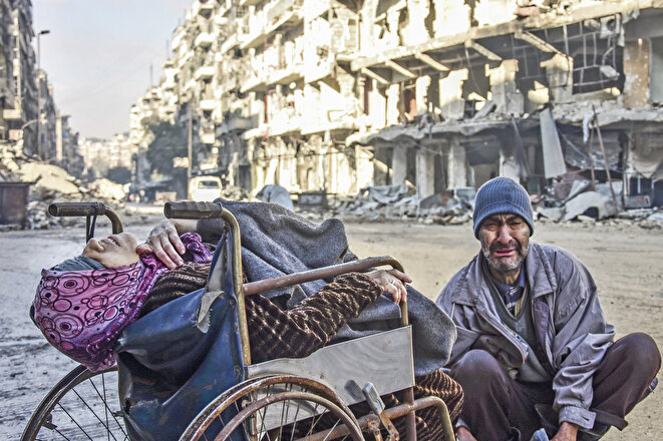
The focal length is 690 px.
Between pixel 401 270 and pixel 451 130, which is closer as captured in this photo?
pixel 401 270

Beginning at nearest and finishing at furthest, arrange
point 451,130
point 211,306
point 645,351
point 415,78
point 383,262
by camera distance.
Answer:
1. point 211,306
2. point 383,262
3. point 645,351
4. point 451,130
5. point 415,78

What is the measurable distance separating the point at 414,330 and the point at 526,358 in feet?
2.49

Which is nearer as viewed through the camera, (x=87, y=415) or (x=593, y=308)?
(x=593, y=308)

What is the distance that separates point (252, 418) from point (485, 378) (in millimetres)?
1279

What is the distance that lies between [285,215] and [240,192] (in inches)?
1810

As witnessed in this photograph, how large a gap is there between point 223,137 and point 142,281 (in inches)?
2242

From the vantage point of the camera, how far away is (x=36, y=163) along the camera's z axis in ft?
106

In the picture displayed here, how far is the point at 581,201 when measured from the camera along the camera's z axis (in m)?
20.9

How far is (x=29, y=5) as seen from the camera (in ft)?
238

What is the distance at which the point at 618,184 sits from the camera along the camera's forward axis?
22.2 meters

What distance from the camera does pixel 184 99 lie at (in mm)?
75140

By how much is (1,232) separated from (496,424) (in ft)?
69.5

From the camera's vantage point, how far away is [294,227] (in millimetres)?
2365

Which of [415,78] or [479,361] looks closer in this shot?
[479,361]

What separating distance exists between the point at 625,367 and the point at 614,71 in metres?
22.7

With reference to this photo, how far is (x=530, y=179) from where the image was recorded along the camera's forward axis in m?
25.4

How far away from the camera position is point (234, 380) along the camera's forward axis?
1956mm

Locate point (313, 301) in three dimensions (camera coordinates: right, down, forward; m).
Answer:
(-0.05, 0.25, 2.14)

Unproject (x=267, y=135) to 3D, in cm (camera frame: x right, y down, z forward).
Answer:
(-401, -533, 4358)

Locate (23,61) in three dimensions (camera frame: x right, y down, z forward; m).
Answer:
(-25.83, -13.38, 59.44)

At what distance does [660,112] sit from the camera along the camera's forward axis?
2070cm

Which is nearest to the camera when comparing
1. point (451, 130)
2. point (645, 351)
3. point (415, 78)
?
point (645, 351)
